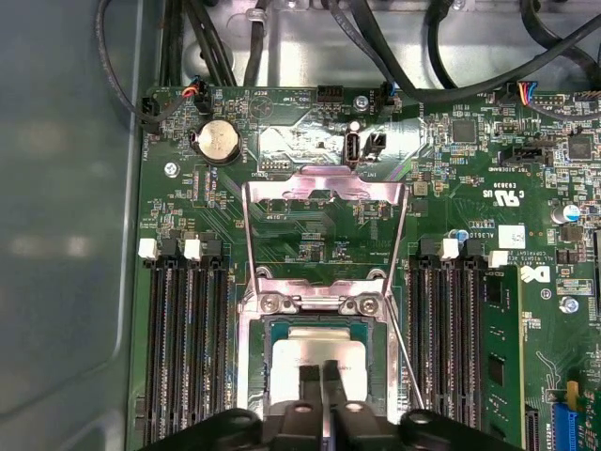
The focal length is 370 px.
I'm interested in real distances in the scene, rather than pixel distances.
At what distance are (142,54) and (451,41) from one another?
0.545 ft

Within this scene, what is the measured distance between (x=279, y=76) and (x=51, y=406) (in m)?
0.182

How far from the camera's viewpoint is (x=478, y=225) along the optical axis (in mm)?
183

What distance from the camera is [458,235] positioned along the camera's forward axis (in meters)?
0.179

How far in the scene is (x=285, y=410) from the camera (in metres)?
0.107

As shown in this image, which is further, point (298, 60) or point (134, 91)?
point (298, 60)

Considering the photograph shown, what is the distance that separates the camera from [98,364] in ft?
0.511

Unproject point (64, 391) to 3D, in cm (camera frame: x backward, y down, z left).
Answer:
(-13.5, 5.9, 8.6)

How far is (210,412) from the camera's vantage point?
0.174m

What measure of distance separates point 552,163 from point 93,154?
212 millimetres

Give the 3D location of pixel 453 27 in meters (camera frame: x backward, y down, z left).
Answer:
(-0.206, -0.112, -0.086)

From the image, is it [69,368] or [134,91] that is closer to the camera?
[69,368]

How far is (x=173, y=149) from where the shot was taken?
18.8 centimetres

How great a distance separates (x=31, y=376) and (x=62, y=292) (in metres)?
0.028

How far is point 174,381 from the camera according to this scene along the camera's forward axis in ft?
0.576

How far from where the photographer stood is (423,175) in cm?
18.5

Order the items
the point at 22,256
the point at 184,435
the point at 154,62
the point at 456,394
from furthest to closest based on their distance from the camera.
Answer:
the point at 154,62 > the point at 456,394 > the point at 22,256 > the point at 184,435

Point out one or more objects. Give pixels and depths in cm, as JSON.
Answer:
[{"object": "cpu", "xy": [298, 349], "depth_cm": 17.0}]
